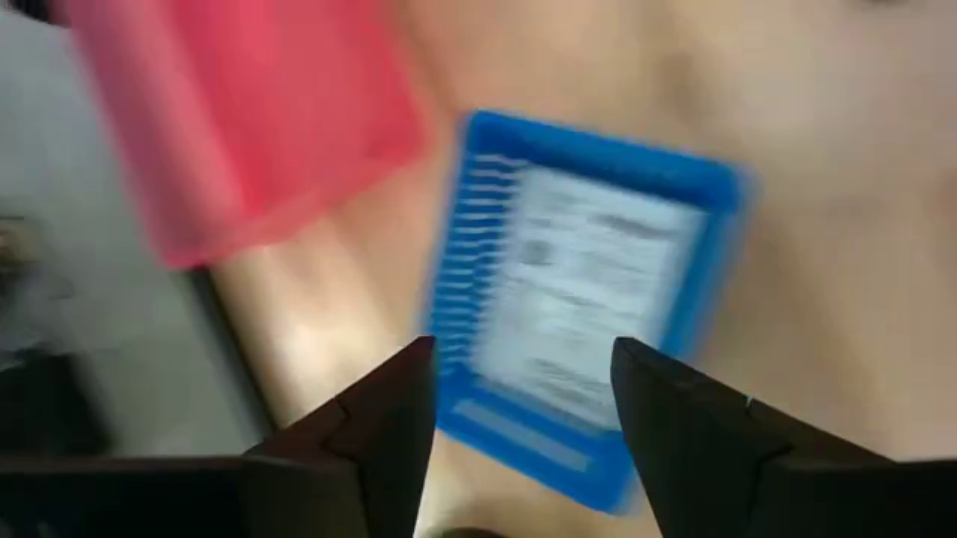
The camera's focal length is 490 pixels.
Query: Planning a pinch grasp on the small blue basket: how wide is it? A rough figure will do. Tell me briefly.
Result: Width-wise, the small blue basket comes in at 121 mm.
